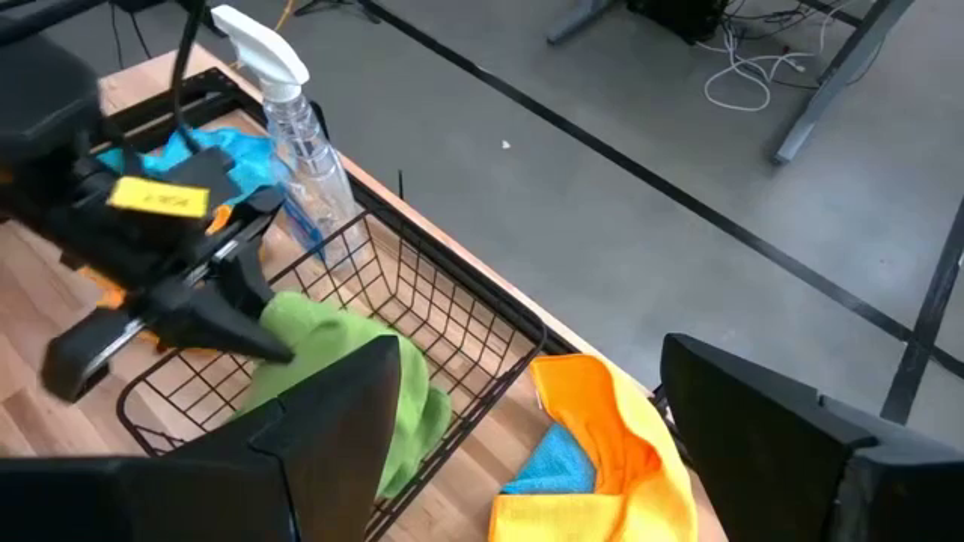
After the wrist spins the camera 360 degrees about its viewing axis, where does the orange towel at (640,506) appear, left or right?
right

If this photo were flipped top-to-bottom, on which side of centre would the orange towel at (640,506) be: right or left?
right

